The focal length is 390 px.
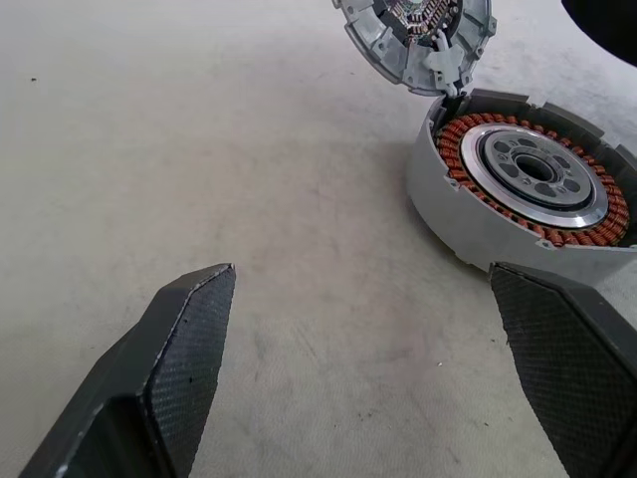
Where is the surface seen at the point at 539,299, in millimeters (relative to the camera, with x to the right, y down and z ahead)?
(43, 11, 76)

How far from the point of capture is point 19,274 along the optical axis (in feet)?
0.32

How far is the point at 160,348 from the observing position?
0.06m

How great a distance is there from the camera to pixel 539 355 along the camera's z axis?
7.6 cm

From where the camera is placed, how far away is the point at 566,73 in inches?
8.98

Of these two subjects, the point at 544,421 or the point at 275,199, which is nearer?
the point at 544,421

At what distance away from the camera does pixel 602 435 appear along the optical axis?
0.198 ft

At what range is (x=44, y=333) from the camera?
8.5 centimetres

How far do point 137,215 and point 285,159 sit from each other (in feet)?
0.17

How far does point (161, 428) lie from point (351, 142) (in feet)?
0.39

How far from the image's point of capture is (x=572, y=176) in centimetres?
13.0

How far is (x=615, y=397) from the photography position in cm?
5.8

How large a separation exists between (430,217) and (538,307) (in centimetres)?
5.3

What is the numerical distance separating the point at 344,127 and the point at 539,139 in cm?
7.2

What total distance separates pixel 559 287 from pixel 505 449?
42 millimetres

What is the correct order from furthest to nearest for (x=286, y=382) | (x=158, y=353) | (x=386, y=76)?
(x=386, y=76), (x=286, y=382), (x=158, y=353)

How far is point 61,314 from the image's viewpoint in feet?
0.29

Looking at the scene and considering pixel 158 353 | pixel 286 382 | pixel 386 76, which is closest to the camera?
pixel 158 353

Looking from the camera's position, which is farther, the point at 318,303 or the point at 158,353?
the point at 318,303

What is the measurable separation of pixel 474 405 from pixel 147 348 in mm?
77

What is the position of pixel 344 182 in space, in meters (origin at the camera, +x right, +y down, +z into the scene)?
(0.009, -0.020, 0.139)

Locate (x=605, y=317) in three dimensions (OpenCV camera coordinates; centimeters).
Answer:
(4.8, 1.3, 6.5)
